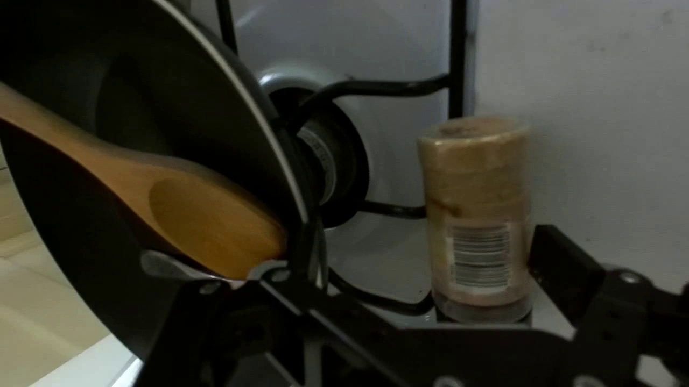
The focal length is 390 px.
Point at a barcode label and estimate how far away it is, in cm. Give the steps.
Position in the image: (481, 257)
Endpoints: (452, 256), (510, 256)
Size in pixels = 510 - 452 = 58 px
True size ≈ 2.3 cm
Depth = focal length * true size / size in pixels = 390 * 2.3 / 58 = 15.5 cm
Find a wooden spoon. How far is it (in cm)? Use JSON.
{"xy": [215, 220], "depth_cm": 21.2}
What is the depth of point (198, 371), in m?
0.081
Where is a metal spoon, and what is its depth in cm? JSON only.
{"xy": [167, 266], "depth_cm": 28.5}
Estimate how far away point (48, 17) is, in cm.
21.9
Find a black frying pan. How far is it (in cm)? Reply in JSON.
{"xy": [134, 102], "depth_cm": 24.1}
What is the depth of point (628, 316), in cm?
9.1
